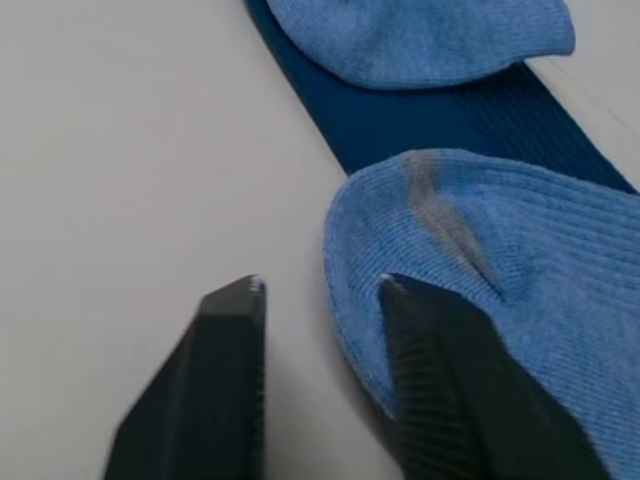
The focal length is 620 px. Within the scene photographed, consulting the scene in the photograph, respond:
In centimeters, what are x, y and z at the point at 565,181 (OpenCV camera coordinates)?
(5.7, -1.4, 14.8)

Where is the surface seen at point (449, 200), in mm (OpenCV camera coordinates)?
(28, -9, 137)

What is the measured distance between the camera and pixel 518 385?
0.071m

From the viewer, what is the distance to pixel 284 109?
154 mm

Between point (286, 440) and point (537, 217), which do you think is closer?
point (286, 440)

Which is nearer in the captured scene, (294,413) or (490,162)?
(294,413)

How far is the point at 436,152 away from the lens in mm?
139

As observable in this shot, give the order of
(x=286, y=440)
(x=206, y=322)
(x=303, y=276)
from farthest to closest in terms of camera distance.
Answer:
(x=303, y=276)
(x=286, y=440)
(x=206, y=322)

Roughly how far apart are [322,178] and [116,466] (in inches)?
3.58

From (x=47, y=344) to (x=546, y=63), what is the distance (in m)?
0.170

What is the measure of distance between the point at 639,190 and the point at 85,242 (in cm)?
14.6

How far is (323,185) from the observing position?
141 millimetres

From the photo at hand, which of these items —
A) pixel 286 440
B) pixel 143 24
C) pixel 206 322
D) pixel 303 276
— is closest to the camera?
pixel 206 322

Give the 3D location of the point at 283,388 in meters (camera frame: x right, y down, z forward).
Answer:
(-0.007, 0.026, 0.108)

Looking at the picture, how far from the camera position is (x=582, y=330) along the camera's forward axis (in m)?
0.120

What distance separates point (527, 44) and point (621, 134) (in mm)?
44

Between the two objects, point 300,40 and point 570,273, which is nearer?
point 570,273

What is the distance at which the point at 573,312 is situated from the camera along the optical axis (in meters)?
0.122

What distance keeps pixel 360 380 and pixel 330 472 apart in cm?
1.8

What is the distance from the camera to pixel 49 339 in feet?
0.332

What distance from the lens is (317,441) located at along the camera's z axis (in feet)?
0.342

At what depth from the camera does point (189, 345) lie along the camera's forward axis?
77 mm

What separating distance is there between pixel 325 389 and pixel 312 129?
2.69 inches
